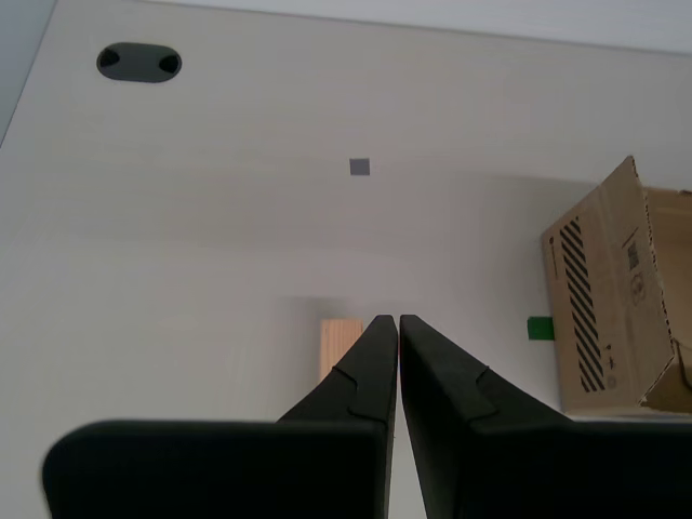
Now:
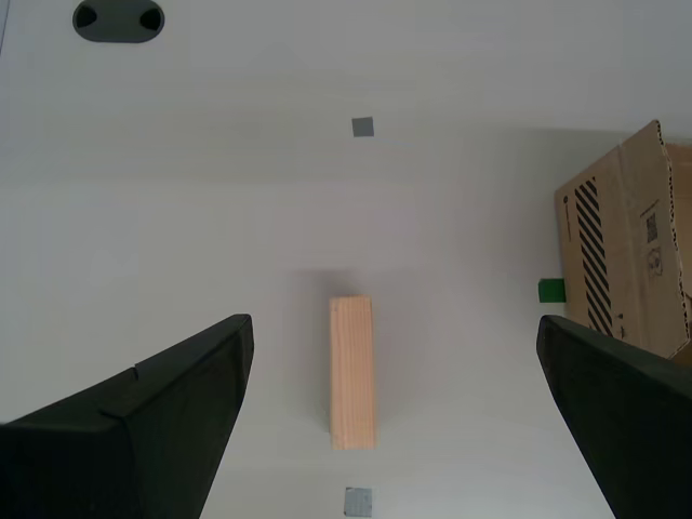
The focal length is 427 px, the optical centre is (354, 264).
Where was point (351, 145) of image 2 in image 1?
[348, 184]
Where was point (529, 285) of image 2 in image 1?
[517, 323]
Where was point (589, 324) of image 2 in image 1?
[577, 358]
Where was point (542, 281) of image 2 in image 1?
[530, 319]
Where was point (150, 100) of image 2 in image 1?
[161, 132]
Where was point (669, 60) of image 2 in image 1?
[640, 125]
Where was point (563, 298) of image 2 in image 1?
[552, 336]
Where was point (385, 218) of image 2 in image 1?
[378, 252]
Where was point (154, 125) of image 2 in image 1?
[161, 155]
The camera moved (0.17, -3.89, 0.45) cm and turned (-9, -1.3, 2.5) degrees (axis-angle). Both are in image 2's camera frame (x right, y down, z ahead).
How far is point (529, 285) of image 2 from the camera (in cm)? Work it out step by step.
Same point in image 1: (517, 323)
Lens distortion: small
With the camera's turn undone = (517, 323) rotated by (9, 1.3, -2.5) degrees = (528, 248)
Shift in y = 248 - 285 = -37 px
Pixels from centre = 248 - 264 = -16 px
Depth = (focal length * move down - pixels from centre * move ahead) / shift = (427 * (-3.89) - (-16) * 0.45) / (-37) = (-1661.03 - (-7.2)) / (-37) = -1653.83 / (-37) = 44.7 cm
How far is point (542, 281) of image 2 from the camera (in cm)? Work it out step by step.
Same point in image 1: (530, 319)
Lens distortion: small
With the camera's turn undone = (530, 319) rotated by (9, 1.3, -2.5) degrees = (541, 244)
Shift in y = 244 - 281 = -37 px
Pixels from centre = 244 - 264 = -20 px
Depth = (focal length * move down - pixels from centre * move ahead) / shift = (427 * (-3.89) - (-20) * 0.45) / (-37) = (-1661.03 - (-9)) / (-37) = -1652.03 / (-37) = 44.6 cm
